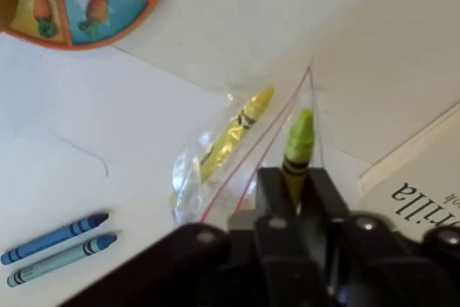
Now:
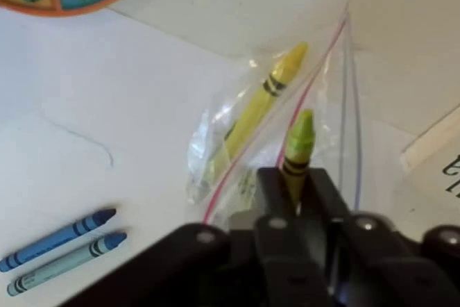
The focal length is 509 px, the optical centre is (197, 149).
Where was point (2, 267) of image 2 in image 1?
[4, 260]
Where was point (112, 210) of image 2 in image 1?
[105, 214]
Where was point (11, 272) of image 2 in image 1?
[12, 265]
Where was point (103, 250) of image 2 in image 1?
[95, 250]
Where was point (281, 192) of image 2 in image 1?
on the gripper
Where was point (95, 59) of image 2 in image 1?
[97, 86]
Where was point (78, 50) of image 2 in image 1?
[84, 78]
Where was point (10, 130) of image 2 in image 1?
[20, 141]
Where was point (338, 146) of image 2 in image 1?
hidden
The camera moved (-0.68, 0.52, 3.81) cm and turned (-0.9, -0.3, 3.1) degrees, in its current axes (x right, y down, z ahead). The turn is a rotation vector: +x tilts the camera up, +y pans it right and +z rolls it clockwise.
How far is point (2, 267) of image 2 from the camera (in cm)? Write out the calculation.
Same point in image 1: (4, 260)
Lens distortion: small
With the camera's turn undone = (4, 260) rotated by (0.9, 0.3, -3.1) degrees = (14, 262)
Shift in x = 14 - 2 = 12 px
Pixels from centre = 14 - 197 = -183 px
Depth = (focal length * move right - pixels from centre * move ahead) / shift = (509 * (-0.68) - (-183) * 3.81) / 12 = (-346.12 - (-697.23)) / 12 = 351.11 / 12 = 29.3 cm
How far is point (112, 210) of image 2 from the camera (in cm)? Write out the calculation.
Same point in image 1: (105, 214)
Lens distortion: small
With the camera's turn undone = (105, 214) rotated by (0.9, 0.3, -3.1) degrees = (111, 211)
Shift in x = 111 - 112 = -1 px, too small to triangulate
Estimated depth ≈ 27.3 cm
